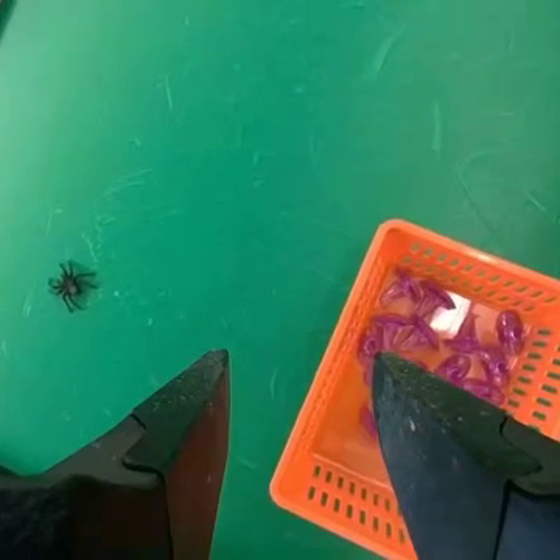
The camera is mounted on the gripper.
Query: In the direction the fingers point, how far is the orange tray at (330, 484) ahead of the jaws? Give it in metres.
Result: About 0.128 m, forward only.
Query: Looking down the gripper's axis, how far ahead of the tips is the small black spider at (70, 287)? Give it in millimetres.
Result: Close to 218 mm.
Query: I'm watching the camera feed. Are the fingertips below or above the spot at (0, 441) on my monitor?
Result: In the shot, the fingertips are above the spot at (0, 441).
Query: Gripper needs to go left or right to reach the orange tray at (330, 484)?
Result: Right, judging by the image.
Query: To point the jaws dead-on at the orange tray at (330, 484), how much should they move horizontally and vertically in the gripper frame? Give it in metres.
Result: Aligning the claw with the orange tray at (330, 484) in the tool frame takes 0.031 m to the right and 0.144 m down.
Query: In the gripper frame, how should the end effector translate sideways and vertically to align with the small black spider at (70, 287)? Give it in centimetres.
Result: It's 13.5 cm to the left and 6.0 cm down.
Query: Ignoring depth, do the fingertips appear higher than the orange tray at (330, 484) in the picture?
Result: Yes.
